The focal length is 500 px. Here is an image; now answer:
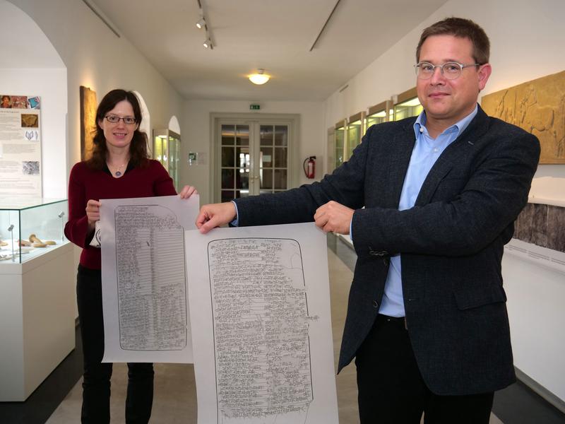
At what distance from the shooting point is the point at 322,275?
158 cm

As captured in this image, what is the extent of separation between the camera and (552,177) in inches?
122

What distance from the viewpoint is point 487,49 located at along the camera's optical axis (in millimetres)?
1335

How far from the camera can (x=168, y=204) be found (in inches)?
81.3

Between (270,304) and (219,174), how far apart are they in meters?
11.7

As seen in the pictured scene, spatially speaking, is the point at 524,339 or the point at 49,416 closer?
the point at 49,416

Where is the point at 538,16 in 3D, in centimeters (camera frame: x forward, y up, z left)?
(326, 127, -166)

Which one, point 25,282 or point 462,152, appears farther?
point 25,282

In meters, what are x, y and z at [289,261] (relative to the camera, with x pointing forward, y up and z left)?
(1.56, -0.15, -0.02)

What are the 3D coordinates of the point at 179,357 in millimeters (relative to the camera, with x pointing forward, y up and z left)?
(2074, -601, 426)

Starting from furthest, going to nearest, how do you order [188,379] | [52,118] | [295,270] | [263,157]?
[263,157] → [52,118] → [188,379] → [295,270]

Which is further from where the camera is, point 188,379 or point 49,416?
point 188,379

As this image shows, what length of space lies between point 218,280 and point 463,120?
0.84 m

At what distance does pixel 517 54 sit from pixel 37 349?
12.3 ft

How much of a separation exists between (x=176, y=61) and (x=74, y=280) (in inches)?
189

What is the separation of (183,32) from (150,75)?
84.8 inches

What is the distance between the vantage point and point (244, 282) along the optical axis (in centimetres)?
155

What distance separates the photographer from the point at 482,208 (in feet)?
3.84

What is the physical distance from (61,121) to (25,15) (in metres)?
0.97

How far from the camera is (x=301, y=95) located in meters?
11.8

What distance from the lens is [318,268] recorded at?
157cm

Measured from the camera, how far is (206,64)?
8211 mm

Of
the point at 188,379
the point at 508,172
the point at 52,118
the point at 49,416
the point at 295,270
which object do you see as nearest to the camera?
the point at 508,172
